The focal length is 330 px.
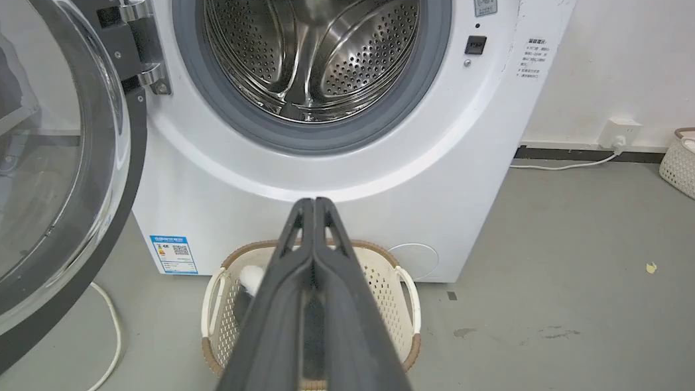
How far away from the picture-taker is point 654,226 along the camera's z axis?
909 mm

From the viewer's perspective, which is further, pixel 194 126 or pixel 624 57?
pixel 624 57

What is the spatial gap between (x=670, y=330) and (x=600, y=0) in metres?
0.804

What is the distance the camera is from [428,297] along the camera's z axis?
0.683 meters

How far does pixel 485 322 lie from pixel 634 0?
3.053 feet

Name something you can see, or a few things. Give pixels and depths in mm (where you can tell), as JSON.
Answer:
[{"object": "white washing machine", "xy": [272, 177], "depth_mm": 514}, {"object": "washing machine door", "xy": [0, 170]}]

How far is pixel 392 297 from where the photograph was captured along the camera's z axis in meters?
0.540

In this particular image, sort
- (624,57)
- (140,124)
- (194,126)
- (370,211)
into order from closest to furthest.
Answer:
1. (140,124)
2. (194,126)
3. (370,211)
4. (624,57)

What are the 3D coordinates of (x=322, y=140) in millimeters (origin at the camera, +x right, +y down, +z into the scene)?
(-39, -82, 484)

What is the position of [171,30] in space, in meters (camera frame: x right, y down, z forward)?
(-0.219, -0.206, 0.377)

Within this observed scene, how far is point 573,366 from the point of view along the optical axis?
0.593 metres

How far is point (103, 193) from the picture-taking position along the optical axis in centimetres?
28.6

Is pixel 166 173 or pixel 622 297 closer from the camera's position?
pixel 166 173

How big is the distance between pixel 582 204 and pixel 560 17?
30.35 inches

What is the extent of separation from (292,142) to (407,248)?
0.288 m

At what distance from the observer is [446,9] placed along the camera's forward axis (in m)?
0.379

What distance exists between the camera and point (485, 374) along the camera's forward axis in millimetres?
571

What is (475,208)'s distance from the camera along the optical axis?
21.69 inches
